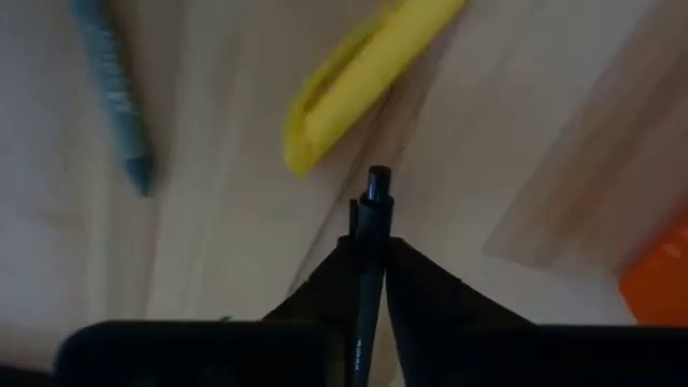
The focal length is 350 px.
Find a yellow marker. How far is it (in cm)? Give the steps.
Pixel: (371, 58)
Edge pixels: (338, 47), (384, 92)
Apparent size = √((384 − 338)² + (92 − 47)²) = 64 px
Physical size ≈ 1.7 cm
Depth = focal length × physical size / apparent size = 350 × 1.7 / 64 = 9.3 cm
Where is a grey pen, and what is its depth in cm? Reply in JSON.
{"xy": [103, 53], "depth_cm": 9.0}
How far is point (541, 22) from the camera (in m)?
0.090
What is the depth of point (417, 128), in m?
0.104
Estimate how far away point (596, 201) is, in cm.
11.7
